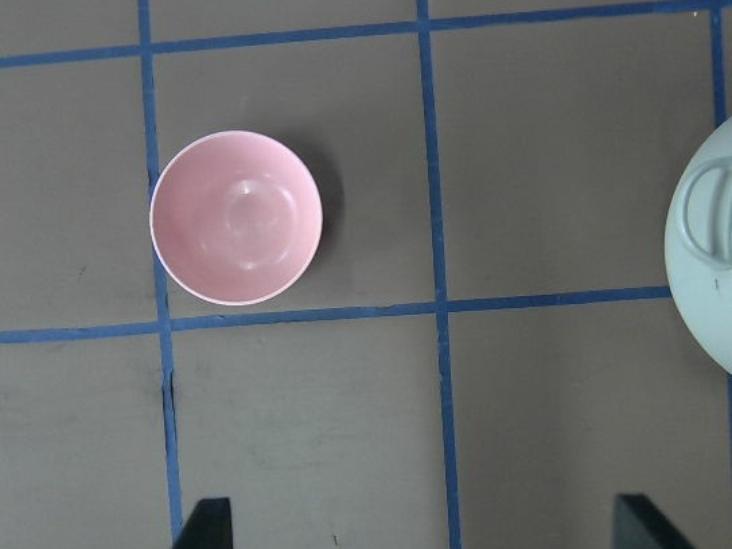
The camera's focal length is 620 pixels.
The depth at the pot at column 729, row 273 is 0.407 metres.
The point at column 88, row 310 sits 0.546 metres from the camera.
From the viewpoint of this photo, the point at column 481, row 294 is 0.529 metres away.
The point at column 66, row 111 is at a depth of 0.548 metres.
From where the picture was taken, the point at column 342, row 408 is about 0.534 metres away.
